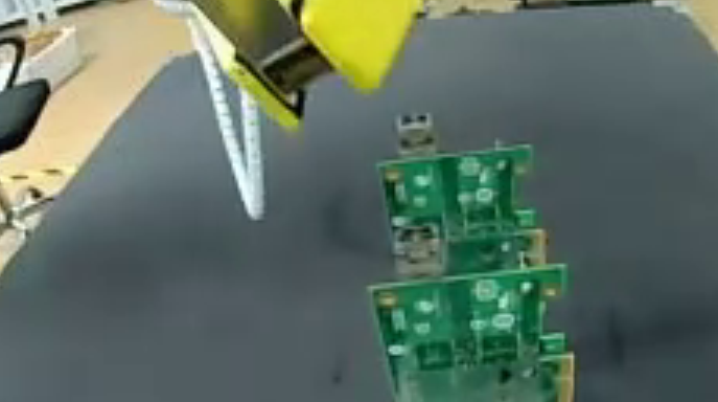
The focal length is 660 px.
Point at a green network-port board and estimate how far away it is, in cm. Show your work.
Location: (478, 369)
Edge pixels: (394, 382), (571, 362)
Apparent span = sqrt((571 - 394)^2 + (382 - 362)^2) = 178 px
Real span ≈ 6.6 cm
Depth = focal length * real span / apparent span = 660 * 6.6 / 178 = 24.5 cm
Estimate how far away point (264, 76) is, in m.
0.122
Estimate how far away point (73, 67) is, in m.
3.194
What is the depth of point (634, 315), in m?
0.382
